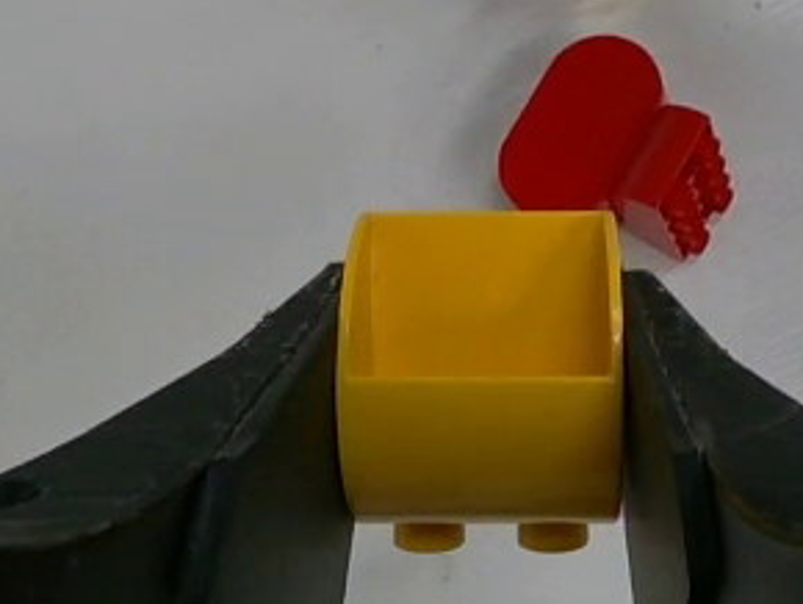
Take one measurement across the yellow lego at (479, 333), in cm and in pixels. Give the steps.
Physical span ≈ 3.6 cm
Edge pixels: (479, 211), (479, 522)
Span in the image = 522 - 211 = 311 px
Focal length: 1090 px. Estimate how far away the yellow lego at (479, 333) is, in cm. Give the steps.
Distance = focal length * physical span / span in the image = 1090 * 3.6 / 311 = 12.6 cm
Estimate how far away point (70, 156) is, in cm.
36.8
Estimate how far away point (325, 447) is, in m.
0.113
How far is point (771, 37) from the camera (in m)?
0.376
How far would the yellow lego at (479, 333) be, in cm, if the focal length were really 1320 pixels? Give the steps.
Distance = focal length * physical span / span in the image = 1320 * 3.6 / 311 = 15.3 cm
